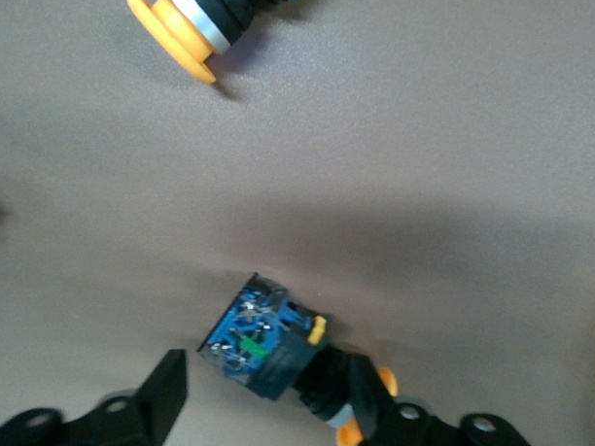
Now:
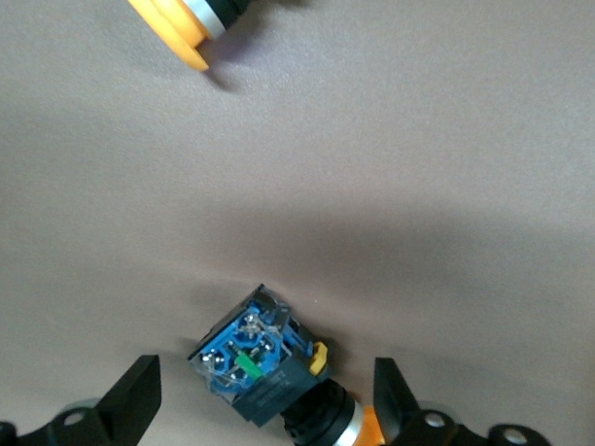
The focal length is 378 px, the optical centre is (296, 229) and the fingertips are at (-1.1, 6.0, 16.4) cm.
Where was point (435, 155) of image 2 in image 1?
[428, 157]
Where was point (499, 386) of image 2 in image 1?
[493, 372]
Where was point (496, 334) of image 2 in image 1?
[490, 323]
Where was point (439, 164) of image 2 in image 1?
[433, 165]
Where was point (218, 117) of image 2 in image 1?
[225, 124]
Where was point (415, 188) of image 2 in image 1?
[411, 187]
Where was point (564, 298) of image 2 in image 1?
[554, 289]
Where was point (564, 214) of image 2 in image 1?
[552, 209]
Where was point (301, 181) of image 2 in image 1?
[304, 182]
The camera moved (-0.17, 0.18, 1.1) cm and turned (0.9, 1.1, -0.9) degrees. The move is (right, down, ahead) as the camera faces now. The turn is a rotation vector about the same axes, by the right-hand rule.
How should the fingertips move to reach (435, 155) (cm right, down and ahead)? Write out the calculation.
In image 1: (428, 157)
Lens distortion: small
Corrected for the turn = (428, 157) rotated by (-0.9, -1.1, 0.9) degrees = (421, 166)
Parallax in x = 421 - 435 = -14 px
Pixels from centre = 421 - 296 = 125 px
Depth = (focal length · move right - pixels from centre · move ahead) / parallax = (378 · (-0.17) - 125 · 1.1) / (-14) = (-64.26 - 137.5) / (-14) = -201.76 / (-14) = 14.4 cm
Right of the camera = (x - centre x) · depth / focal length = (435 - 296) · 14.4 / 378 = 5.3 cm
Down from the camera = (y - centre y) · depth / focal length = (155 - 229) · 14.4 / 378 = -2.8 cm
Offset = (right, down, depth) - fingertips = (5.3, -2.8, 14.4) - (-1.1, 6.0, 16.4) = (6.4, -8.8, -2.0) cm
Is that point where the fingertips would close? no
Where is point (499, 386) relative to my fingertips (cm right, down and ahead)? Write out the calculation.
In image 1: (493, 372)
Lens distortion: small
Corrected for the turn = (493, 372) rotated by (-0.9, -1.1, 0.9) degrees = (483, 380)
Parallax in x = 483 - 499 = -16 px
Pixels from centre = 483 - 296 = 187 px
Depth = (focal length · move right - pixels from centre · move ahead) / parallax = (378 · (-0.17) - 187 · 1.1) / (-16) = (-64.26 - 205.7) / (-16) = -269.96 / (-16) = 16.9 cm
Right of the camera = (x - centre x) · depth / focal length = (499 - 296) · 16.9 / 378 = 9.1 cm
Down from the camera = (y - centre y) · depth / focal length = (386 - 229) · 16.9 / 378 = 7.0 cm
Offset = (right, down, depth) - fingertips = (9.1, 7.0, 16.9) - (-1.1, 6.0, 16.4) = (10.2, 1.0, 0.5) cm
Is that point where the fingertips would close? no
